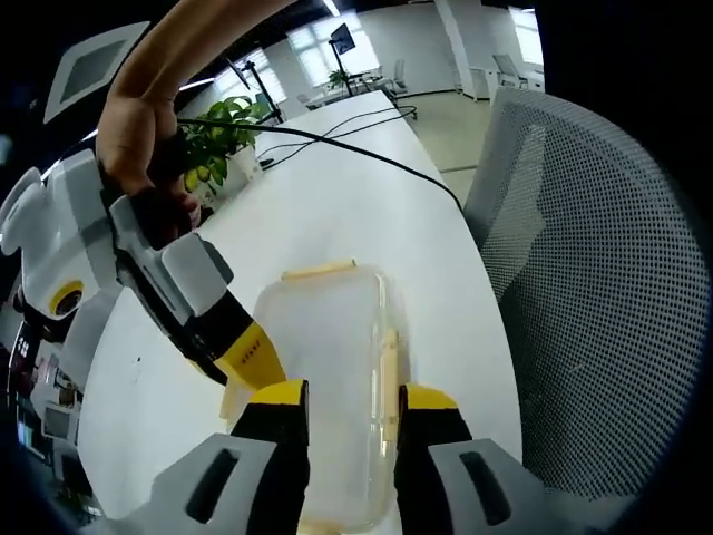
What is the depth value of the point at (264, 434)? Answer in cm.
Approx. 6.0cm
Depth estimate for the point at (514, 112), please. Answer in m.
Approx. 0.137m
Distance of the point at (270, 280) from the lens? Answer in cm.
Approx. 30.8cm
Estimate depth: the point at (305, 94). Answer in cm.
Approx. 369.4cm
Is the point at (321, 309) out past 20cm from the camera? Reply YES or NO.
YES
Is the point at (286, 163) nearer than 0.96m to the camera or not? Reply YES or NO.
YES
